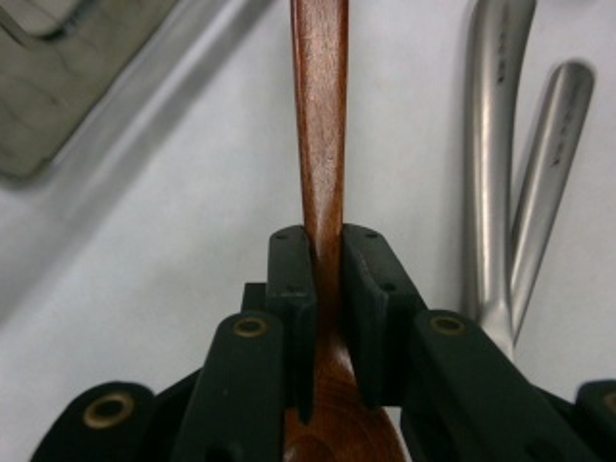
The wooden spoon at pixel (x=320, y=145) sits 91 millimeters from the camera.
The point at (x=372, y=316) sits 73 millimeters from the camera.
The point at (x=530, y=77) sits 139 millimeters from the camera.
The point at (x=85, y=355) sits 114 millimeters from the camera.
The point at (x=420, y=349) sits 66 millimeters from the camera.
